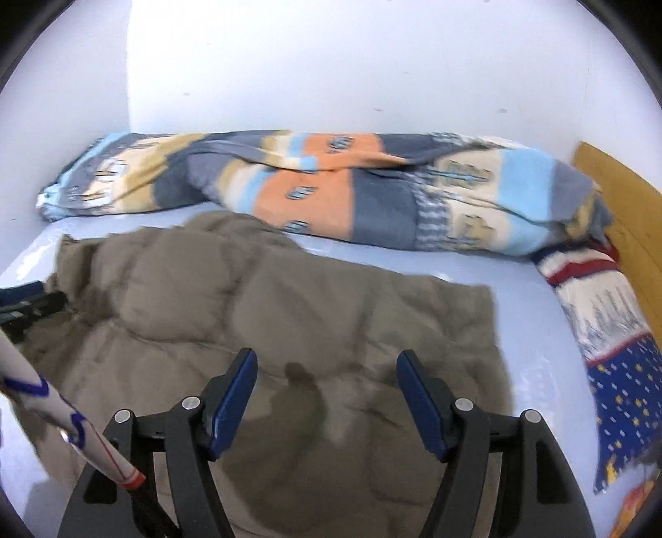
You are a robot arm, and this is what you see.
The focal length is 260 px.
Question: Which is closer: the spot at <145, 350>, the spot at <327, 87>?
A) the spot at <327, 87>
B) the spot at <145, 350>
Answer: B

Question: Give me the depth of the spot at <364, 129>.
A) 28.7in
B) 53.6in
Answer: A

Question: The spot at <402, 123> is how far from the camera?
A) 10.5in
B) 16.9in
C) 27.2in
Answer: C

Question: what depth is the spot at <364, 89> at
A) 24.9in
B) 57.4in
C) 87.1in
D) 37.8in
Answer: A

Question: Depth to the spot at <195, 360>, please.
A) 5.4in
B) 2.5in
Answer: A

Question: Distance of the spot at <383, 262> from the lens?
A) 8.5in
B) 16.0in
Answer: B

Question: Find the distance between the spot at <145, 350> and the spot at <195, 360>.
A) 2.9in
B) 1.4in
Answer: B

